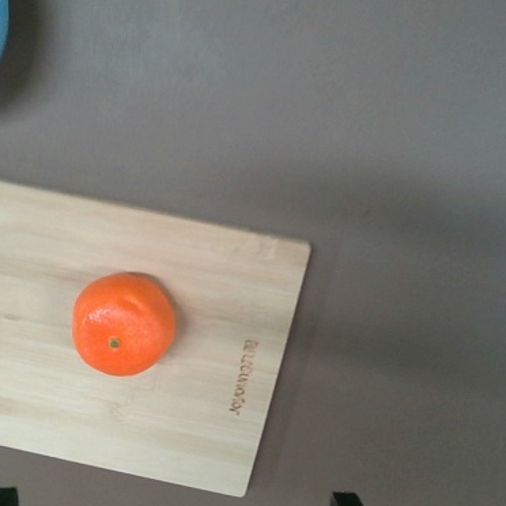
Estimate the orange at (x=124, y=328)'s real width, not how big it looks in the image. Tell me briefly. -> Just about 7.3 cm.
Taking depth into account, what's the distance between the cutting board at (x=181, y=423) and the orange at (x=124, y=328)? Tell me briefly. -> Roughly 12.7 cm in a straight line.
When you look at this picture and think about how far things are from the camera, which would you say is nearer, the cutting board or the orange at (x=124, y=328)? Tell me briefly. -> It looks like the orange is nearer.
